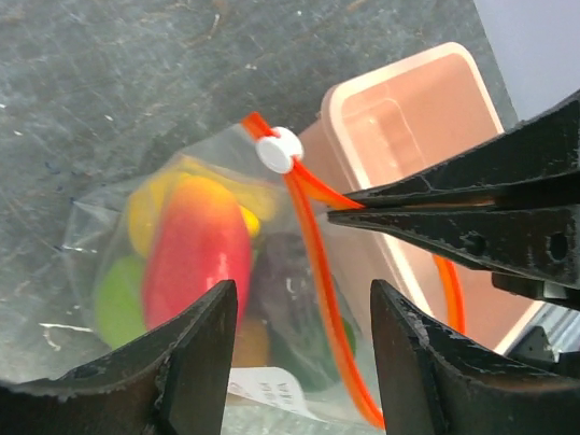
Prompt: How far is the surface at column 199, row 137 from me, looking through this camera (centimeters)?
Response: 42.9 centimeters.

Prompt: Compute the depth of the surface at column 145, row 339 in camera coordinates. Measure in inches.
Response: 3.6 inches.

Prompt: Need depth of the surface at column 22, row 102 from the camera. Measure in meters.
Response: 0.358 meters.

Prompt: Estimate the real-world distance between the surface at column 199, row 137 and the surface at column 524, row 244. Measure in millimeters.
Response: 357 millimeters.

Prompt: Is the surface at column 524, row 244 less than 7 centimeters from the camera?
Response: No.

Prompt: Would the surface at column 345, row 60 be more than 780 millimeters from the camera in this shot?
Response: No.

